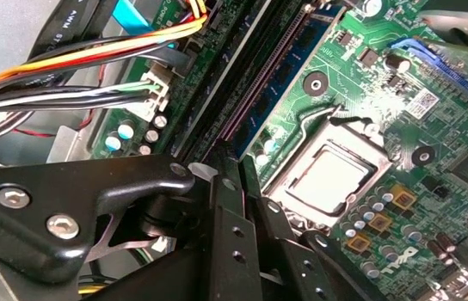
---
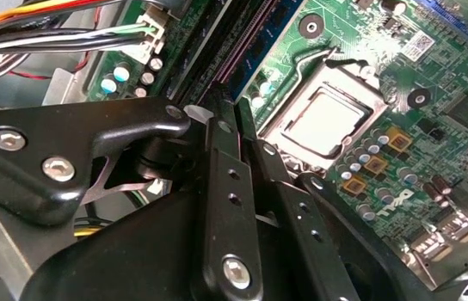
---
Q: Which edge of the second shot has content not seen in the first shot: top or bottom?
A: Bottom
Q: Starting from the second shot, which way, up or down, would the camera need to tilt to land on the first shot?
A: Up
